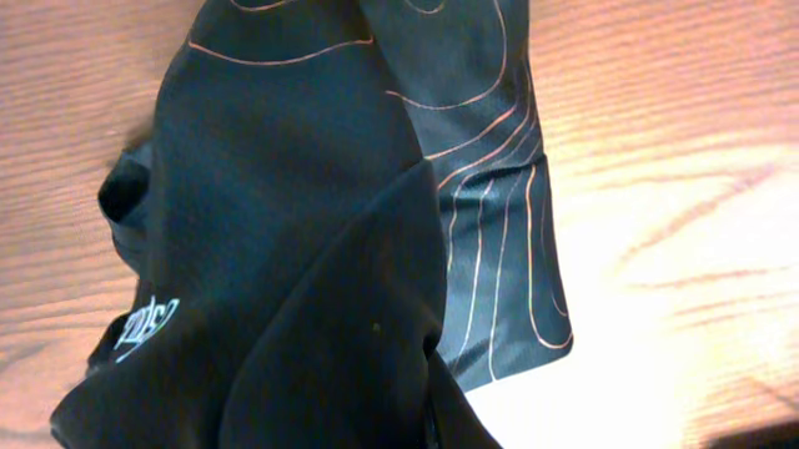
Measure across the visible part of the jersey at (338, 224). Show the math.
Real size ≈ 22.2 cm
Endpoints: (111, 224), (552, 224)
Size in pixels = 552 - 111 = 441 px
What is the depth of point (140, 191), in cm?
19.3
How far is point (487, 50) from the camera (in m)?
0.17
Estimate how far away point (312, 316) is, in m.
0.09
